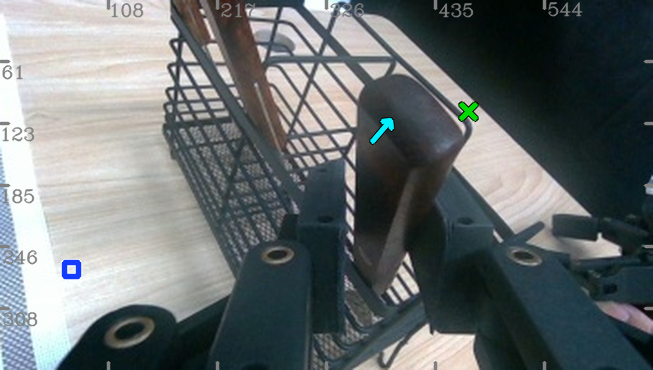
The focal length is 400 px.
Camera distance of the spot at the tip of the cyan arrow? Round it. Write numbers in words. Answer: seven centimetres
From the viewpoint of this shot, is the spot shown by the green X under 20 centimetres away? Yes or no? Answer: no
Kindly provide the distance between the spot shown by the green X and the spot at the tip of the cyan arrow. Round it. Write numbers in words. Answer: forty-eight centimetres
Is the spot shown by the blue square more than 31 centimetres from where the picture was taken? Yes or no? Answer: no
